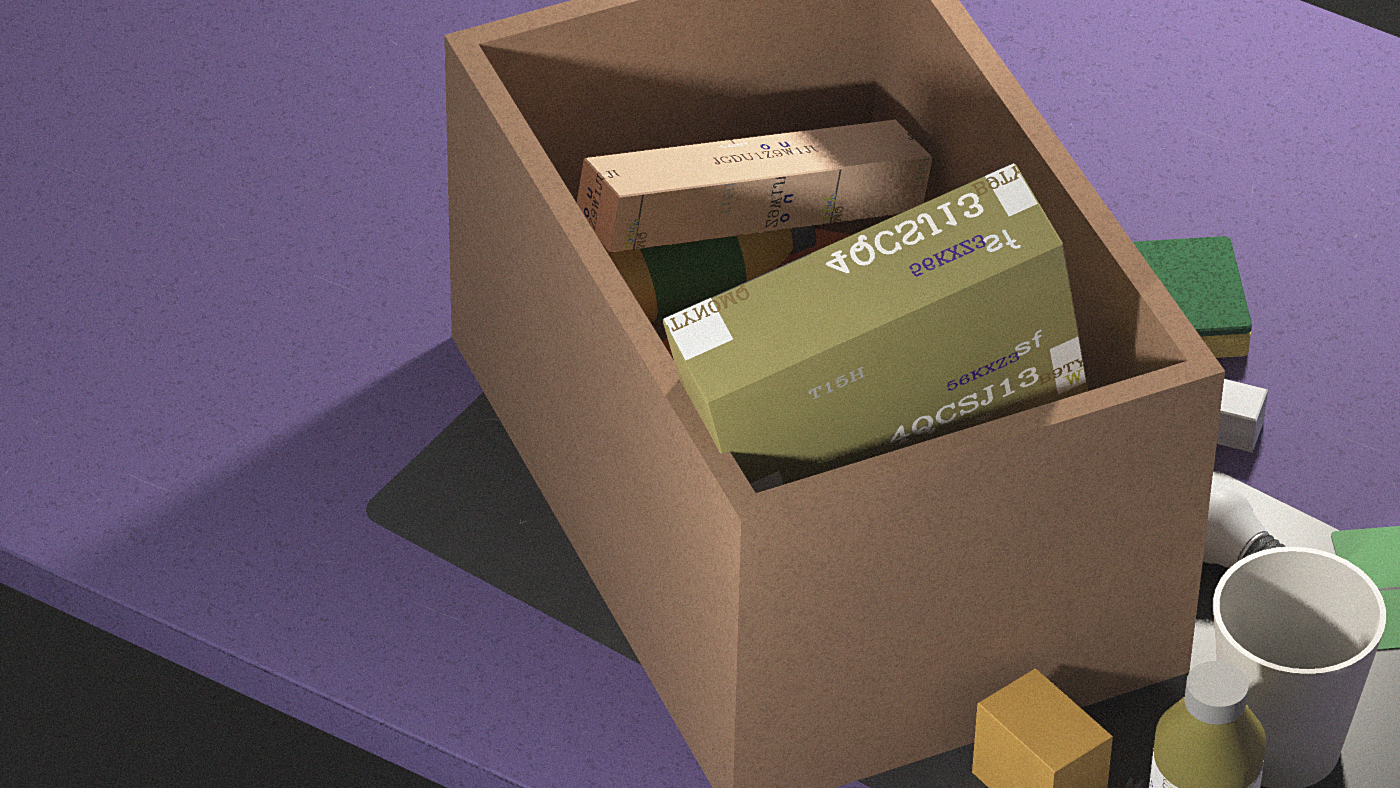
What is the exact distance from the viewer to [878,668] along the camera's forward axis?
105.68 inches

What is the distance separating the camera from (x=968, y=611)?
2.683 meters

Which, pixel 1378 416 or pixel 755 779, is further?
pixel 1378 416

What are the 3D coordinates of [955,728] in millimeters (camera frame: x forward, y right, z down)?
(2744, 130, 171)

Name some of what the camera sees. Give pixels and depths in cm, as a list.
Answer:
- box [752, 185]: 282.0 cm

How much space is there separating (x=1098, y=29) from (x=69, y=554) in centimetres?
71.2

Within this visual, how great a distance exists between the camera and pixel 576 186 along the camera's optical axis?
2.904 metres

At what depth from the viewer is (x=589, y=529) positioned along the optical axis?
2813mm

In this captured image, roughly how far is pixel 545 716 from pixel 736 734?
0.446 feet

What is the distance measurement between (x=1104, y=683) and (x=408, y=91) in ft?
1.964

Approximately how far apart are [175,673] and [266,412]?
72.4cm

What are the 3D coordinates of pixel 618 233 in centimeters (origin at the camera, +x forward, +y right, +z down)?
(279.4, -4.2, -8.3)

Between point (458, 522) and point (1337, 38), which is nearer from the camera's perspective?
point (458, 522)

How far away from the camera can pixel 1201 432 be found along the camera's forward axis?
8.742 feet

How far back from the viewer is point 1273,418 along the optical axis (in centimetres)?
292.8

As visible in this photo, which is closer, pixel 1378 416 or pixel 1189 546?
pixel 1189 546

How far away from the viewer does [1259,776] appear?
264.5 centimetres

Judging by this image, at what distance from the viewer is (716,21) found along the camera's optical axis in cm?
286.4
